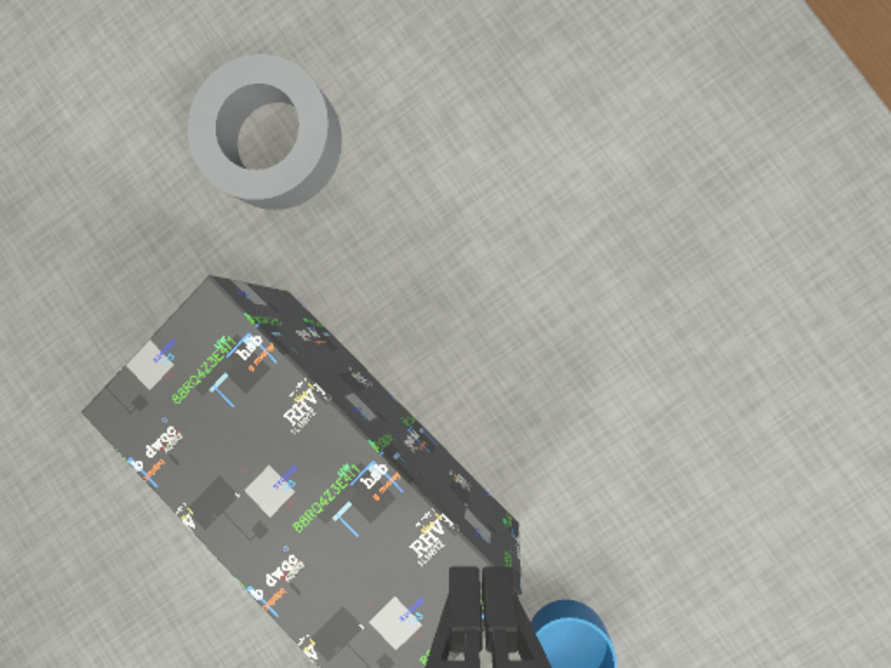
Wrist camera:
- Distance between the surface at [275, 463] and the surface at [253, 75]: 14.4cm
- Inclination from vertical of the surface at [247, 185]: 90 deg
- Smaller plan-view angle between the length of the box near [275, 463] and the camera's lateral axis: 45 deg
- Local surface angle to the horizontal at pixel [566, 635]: 0 deg
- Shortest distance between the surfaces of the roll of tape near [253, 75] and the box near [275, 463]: 3.3cm
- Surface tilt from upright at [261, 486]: 90 deg
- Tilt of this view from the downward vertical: 6 deg
